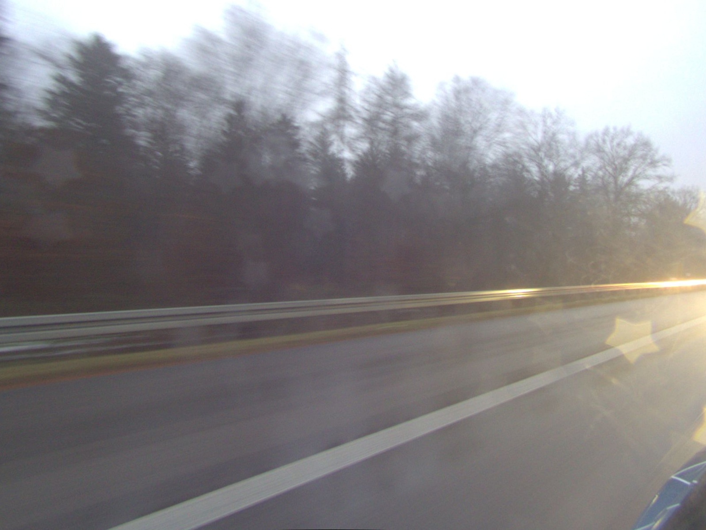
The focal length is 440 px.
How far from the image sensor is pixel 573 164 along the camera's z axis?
56780 millimetres

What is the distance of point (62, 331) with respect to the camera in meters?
5.67

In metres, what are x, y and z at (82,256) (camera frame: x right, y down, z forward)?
(-5.87, -0.18, 9.24)

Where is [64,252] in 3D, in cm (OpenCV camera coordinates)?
(-613, -25, 904)

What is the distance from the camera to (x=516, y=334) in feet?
31.4

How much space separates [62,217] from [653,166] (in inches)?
2938

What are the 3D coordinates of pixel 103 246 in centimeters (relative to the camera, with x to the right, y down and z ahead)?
(-609, -43, 1039)

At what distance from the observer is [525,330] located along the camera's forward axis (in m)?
10.3

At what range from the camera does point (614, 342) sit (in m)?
8.92

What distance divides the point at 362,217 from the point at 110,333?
33.2 metres

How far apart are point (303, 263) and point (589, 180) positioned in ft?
198

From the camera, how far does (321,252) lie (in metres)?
45.2

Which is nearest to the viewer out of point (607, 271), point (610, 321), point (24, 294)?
point (24, 294)

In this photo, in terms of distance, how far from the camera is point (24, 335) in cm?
540

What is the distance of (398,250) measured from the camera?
20.3m

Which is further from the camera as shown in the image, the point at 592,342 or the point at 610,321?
the point at 610,321

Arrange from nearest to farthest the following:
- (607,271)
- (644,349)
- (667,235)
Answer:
(644,349) < (607,271) < (667,235)

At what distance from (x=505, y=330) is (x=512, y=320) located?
1.91 m

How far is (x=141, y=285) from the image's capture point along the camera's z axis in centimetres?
1025

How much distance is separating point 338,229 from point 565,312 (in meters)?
36.8

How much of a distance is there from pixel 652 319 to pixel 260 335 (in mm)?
11483

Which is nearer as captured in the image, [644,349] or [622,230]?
[644,349]
